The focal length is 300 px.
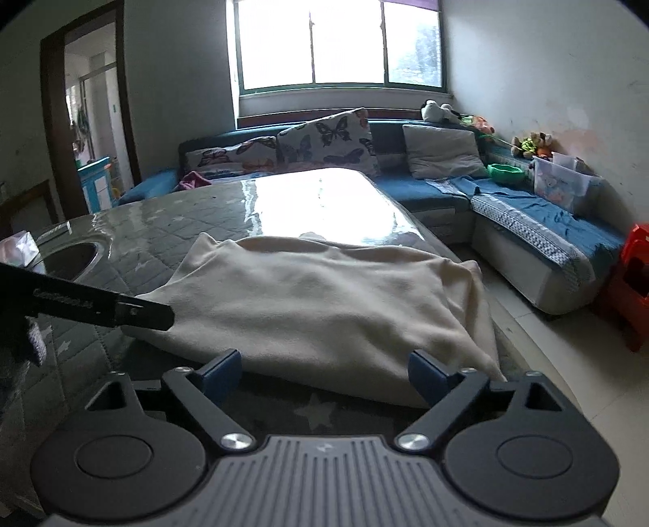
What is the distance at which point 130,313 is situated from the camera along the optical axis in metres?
0.15

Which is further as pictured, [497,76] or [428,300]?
[497,76]

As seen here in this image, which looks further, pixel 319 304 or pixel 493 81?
pixel 493 81

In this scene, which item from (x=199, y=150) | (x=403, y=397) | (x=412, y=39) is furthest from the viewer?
(x=412, y=39)

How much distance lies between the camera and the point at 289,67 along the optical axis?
88.04 inches

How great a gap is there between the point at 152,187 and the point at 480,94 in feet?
8.69

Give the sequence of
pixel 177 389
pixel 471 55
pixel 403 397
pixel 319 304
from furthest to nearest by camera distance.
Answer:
pixel 471 55
pixel 319 304
pixel 403 397
pixel 177 389

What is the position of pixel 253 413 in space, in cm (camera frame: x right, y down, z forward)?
(-4.3, 7.8, 16.3)

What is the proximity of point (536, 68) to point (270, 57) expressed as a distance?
2223 millimetres

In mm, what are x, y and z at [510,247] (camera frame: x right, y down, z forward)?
(904, -161, 1269)

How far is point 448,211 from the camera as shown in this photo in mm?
1507

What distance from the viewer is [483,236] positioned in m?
1.47

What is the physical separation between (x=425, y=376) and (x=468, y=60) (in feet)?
10.07

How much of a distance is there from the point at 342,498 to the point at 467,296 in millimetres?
206

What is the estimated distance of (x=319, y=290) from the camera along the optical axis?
8.57 inches

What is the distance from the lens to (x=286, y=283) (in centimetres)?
23.2

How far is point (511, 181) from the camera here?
5.217 ft

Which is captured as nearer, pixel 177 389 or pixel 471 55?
pixel 177 389

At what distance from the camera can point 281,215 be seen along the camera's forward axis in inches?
17.09

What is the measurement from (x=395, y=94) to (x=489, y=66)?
3.156 feet

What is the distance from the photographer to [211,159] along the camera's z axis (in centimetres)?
169.7

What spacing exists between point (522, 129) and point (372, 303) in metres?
2.39

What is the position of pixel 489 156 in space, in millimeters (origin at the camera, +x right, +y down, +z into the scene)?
(1259, -956, 1921)
